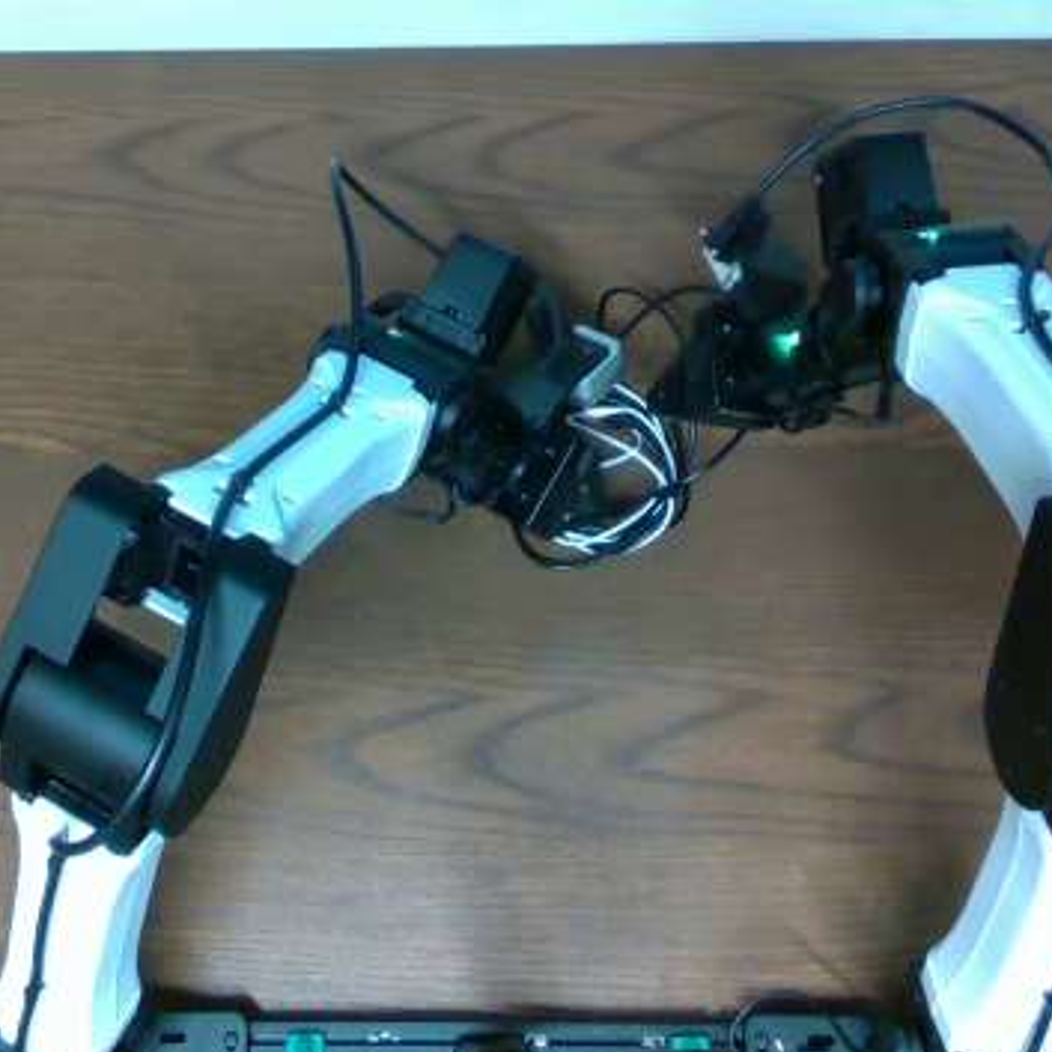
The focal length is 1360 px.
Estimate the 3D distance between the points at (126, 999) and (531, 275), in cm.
44.3
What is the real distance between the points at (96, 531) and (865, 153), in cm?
46.9
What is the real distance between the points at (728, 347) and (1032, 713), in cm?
34.2
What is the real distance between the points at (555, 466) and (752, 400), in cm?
12.3
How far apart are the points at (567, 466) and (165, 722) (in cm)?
37.0
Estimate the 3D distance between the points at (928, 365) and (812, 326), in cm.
13.6
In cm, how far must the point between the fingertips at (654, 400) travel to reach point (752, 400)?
10.4
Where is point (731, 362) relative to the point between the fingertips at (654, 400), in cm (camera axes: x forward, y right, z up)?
-10.1, 2.5, 1.3
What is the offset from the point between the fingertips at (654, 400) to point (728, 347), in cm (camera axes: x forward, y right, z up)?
-10.0, 2.4, 2.2
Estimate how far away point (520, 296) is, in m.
0.77
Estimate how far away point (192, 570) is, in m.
0.54
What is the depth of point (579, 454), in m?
0.81
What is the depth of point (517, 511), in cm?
82.4
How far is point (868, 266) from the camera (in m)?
0.67
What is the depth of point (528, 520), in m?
0.82
